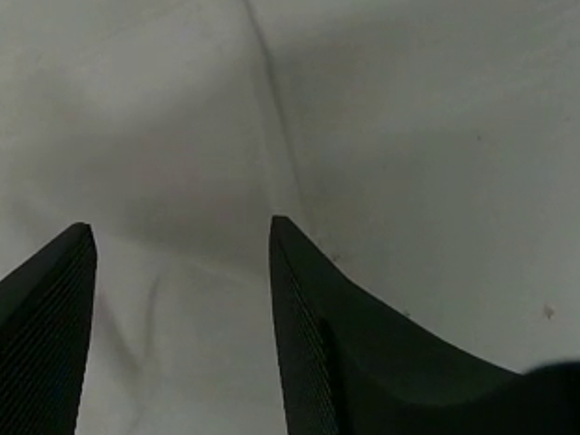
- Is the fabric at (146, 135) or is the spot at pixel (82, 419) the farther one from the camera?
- The spot at pixel (82, 419) is the more distant one.
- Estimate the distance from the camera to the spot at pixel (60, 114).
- Estimated at 18.7 centimeters.
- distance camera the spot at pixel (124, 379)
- Maybe 20.9 centimeters.
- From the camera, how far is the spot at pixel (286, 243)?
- It's 13.2 centimeters away.
